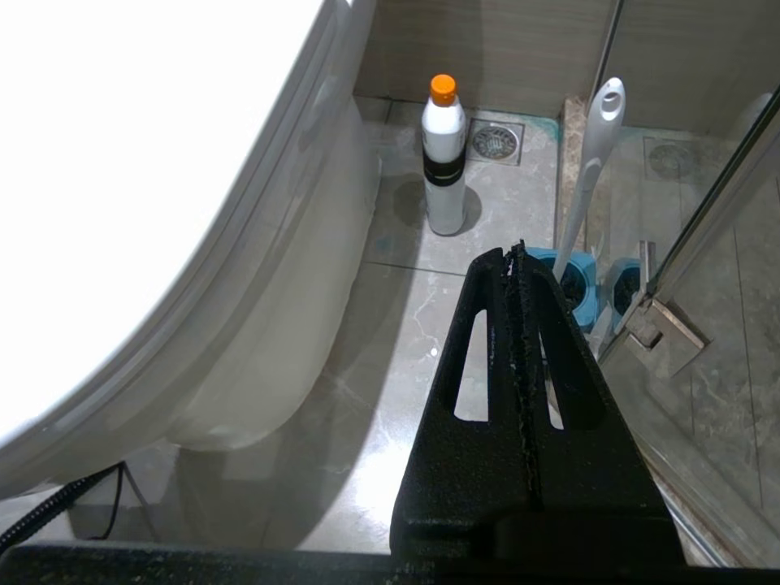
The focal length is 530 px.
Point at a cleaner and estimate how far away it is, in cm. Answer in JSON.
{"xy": [444, 131], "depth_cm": 65.4}
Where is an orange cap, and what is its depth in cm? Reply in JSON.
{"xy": [444, 86], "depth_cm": 62.9}
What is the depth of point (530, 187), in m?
0.876
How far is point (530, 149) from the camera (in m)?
0.909
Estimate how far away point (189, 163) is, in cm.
35.0
